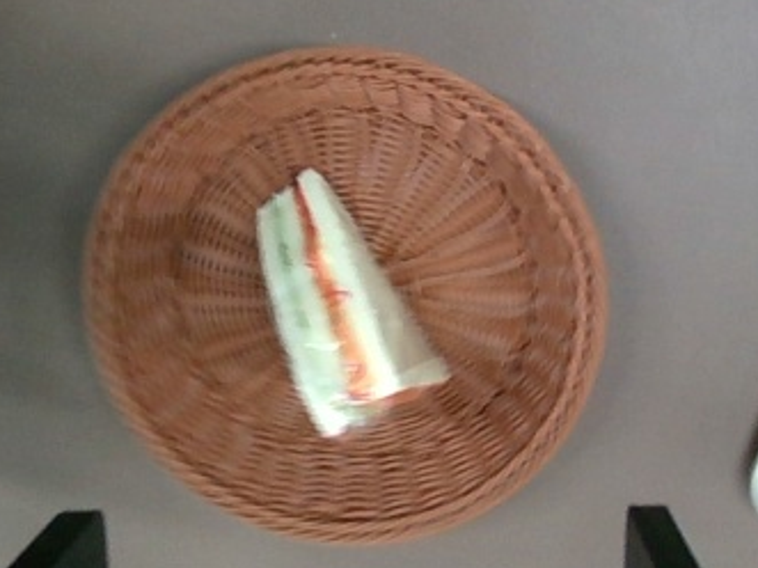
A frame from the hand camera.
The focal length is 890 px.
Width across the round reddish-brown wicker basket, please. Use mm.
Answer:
around 289mm
